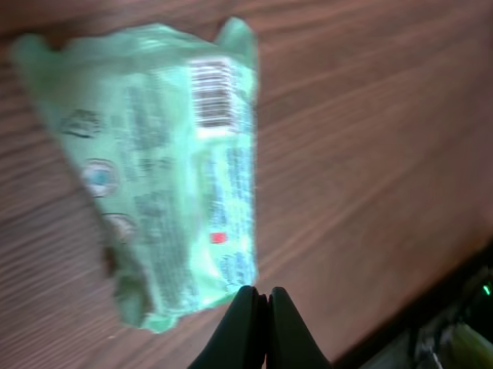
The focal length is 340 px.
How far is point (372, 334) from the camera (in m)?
0.349
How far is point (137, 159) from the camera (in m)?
0.113
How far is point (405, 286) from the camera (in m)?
0.343
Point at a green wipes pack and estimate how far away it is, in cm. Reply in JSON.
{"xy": [142, 92], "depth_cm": 10.8}
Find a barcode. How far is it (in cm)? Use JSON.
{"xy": [211, 68], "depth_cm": 11.9}
